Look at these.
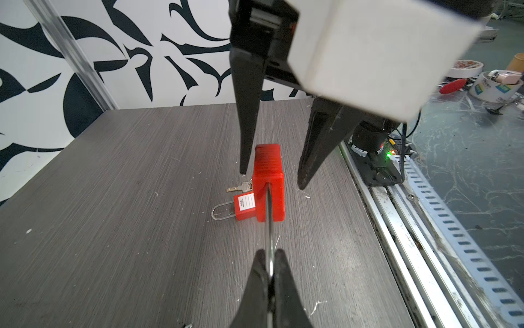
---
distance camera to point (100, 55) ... 22.0 inches
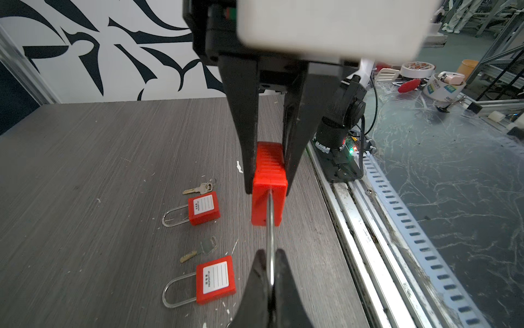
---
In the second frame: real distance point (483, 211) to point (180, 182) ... 21.4 inches
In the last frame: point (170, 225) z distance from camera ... 11.2 inches
